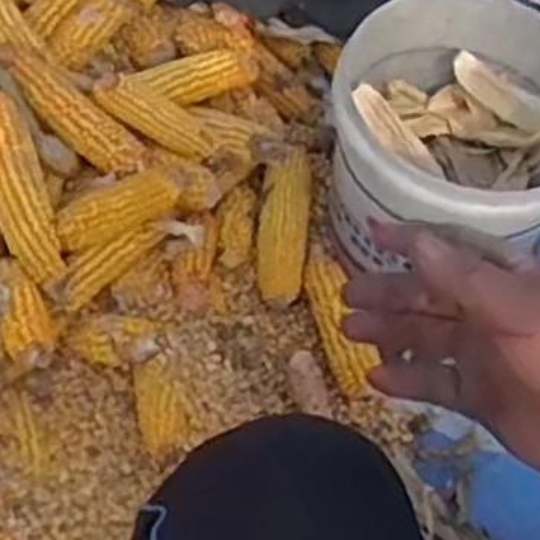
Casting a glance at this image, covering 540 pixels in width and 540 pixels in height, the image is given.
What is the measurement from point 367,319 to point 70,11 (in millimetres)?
741

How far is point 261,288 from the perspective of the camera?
3.532 feet

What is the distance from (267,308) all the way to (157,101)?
0.248 metres

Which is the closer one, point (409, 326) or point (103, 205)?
point (409, 326)

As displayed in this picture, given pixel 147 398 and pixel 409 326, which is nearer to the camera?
pixel 409 326

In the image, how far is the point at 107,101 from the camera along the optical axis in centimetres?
101.9

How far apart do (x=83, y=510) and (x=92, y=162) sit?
13.55 inches

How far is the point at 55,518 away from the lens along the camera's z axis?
913mm

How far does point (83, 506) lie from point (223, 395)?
16.7 cm

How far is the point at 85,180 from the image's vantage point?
1.038 m

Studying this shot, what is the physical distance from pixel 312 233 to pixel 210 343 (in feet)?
0.581

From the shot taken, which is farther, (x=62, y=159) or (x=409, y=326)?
(x=62, y=159)

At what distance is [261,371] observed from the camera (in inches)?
41.30

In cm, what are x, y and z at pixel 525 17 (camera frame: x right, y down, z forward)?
(25.6, -25.3, 96.2)

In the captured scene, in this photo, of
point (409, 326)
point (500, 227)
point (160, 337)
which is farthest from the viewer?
point (160, 337)

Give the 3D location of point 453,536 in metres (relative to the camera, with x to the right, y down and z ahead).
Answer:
(0.174, 0.252, 0.935)

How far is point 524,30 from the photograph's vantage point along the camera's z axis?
3.229ft

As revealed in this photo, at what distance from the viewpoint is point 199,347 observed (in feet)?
3.368

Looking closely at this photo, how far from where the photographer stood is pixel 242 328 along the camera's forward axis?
1.066 m

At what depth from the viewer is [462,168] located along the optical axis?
3.431 feet

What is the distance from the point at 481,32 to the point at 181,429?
51.6 centimetres

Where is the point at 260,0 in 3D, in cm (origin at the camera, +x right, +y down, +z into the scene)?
(-1.2, -33.0, 120.2)

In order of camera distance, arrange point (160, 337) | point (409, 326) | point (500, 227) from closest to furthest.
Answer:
1. point (409, 326)
2. point (500, 227)
3. point (160, 337)
